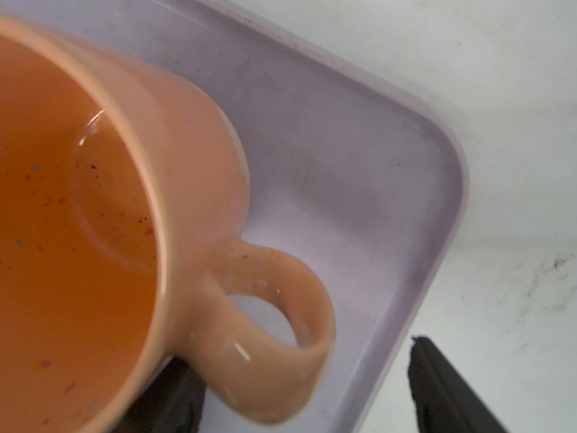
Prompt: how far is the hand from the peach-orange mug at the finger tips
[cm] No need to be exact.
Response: 11 centimetres.

